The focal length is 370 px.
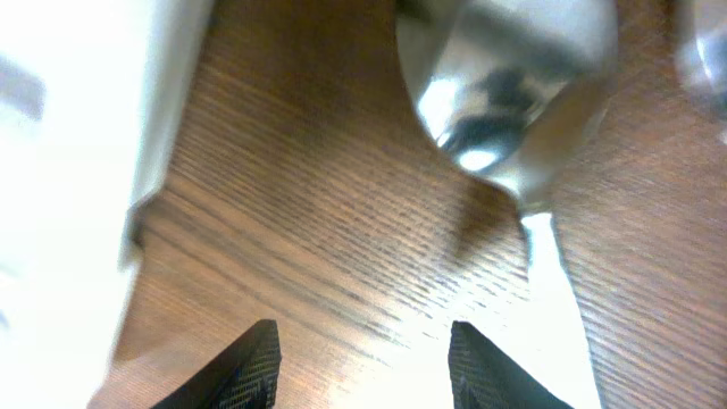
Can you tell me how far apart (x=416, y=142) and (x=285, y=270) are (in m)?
0.063

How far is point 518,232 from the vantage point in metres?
0.105

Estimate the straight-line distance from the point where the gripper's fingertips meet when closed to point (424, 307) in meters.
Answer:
0.033

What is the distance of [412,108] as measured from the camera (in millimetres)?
102

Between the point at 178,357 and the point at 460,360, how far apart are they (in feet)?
0.411

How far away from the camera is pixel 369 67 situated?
0.101 metres

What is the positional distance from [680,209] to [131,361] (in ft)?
0.686

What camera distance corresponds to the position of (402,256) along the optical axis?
0.116 meters

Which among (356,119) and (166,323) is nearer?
(356,119)

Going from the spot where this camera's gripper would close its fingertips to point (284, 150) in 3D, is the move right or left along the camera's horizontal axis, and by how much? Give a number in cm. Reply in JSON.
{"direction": "left", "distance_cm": 2.3}

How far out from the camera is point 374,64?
3.96 inches

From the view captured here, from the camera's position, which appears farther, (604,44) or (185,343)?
(185,343)

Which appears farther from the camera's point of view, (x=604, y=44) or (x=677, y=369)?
(x=677, y=369)

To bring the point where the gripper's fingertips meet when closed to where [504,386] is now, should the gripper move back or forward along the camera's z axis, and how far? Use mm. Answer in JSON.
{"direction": "back", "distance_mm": 34}

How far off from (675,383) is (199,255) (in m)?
0.159

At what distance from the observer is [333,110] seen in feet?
0.351

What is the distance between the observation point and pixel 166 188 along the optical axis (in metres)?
0.129

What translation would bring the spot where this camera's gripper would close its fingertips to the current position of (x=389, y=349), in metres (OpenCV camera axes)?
(0.010, 0.016, 0.034)

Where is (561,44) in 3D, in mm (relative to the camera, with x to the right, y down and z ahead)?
(48, -37, 86)

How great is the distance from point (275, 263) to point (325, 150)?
4.5 centimetres

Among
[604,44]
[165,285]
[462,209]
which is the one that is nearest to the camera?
[604,44]

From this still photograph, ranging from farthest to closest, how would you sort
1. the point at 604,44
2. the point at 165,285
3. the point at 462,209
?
the point at 165,285 → the point at 462,209 → the point at 604,44

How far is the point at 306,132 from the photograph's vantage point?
0.111 m

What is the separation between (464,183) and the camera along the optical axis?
105 mm

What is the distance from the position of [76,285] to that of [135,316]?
1.01 inches

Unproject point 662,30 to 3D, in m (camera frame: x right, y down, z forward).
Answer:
(0.070, -0.040, 0.084)

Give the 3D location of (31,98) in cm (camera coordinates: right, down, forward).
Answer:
(-10.9, -3.5, 12.1)
